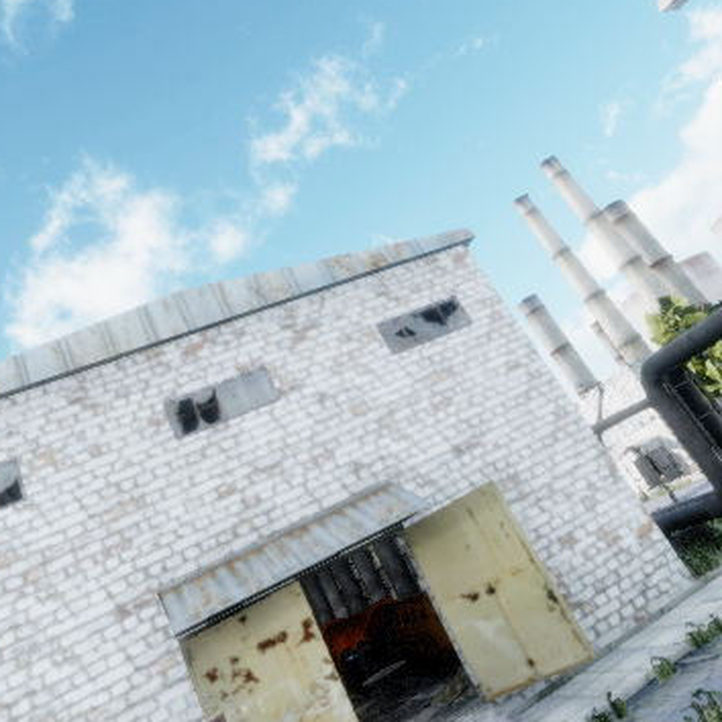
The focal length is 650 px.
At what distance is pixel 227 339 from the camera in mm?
17678

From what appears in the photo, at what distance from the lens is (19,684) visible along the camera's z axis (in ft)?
44.2

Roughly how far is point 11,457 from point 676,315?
138 ft

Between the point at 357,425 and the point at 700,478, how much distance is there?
31.2 m

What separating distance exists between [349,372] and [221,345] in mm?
3598

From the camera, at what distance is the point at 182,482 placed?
15868 millimetres

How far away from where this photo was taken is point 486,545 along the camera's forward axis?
51.8 feet

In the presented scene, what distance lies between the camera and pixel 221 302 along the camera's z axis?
17.7 m

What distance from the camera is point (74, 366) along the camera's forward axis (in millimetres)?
15946

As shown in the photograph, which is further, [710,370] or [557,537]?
[710,370]

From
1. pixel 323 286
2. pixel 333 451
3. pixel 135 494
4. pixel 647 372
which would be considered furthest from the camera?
pixel 647 372

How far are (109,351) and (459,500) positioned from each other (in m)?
9.34

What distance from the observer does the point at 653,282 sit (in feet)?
227

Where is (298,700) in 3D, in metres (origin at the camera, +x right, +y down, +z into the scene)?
(-1.34, 6.58, 13.93)

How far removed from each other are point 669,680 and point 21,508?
13.3 meters

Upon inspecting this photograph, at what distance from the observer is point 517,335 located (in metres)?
20.2

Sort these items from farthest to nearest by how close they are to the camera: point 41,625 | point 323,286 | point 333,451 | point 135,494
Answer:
1. point 323,286
2. point 333,451
3. point 135,494
4. point 41,625

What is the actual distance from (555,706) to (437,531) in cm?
394

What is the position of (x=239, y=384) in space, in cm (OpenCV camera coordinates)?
(-422, 72, 2216)

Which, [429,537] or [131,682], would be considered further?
[429,537]

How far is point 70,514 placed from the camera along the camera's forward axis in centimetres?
1490

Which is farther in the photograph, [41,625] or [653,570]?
[653,570]

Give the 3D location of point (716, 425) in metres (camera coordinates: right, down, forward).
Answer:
(10.38, 1.72, 20.93)
